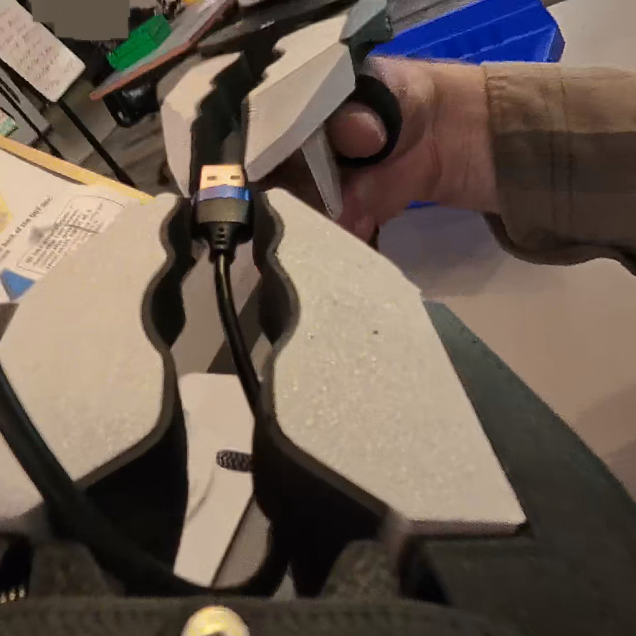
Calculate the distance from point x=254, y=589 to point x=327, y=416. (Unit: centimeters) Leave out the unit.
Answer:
5.9
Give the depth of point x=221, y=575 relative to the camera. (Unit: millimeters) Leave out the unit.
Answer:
421
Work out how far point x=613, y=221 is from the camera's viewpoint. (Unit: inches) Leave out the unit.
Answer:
11.2
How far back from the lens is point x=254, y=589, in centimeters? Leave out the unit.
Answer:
11.9
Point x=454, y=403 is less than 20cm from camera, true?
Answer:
Yes.
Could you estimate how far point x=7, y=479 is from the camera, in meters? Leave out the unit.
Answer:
0.064
